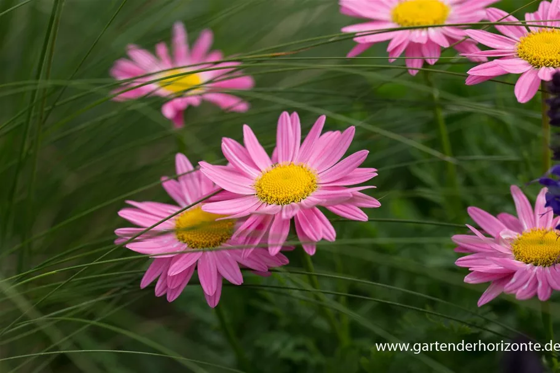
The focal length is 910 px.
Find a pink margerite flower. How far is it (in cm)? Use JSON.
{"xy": [291, 184], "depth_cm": 28.0}
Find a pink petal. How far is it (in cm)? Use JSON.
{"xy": [230, 205], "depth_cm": 27.7}
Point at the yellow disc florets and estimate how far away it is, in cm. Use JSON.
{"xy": [286, 184], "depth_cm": 28.1}
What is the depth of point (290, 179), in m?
0.282
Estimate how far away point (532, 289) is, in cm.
25.8
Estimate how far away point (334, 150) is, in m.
0.288
